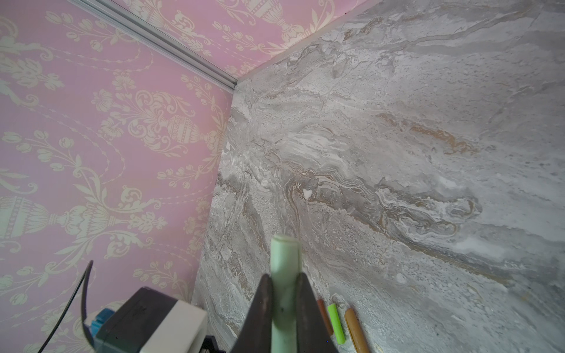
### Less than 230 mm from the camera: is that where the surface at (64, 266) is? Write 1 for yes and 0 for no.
0

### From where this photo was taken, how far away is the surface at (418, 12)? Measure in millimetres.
283 mm

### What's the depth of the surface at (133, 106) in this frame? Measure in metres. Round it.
0.54 m

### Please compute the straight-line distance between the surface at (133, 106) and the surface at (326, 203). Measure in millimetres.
569 mm

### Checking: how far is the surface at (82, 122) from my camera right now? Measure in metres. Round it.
0.48 m

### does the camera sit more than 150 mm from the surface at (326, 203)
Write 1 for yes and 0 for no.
1

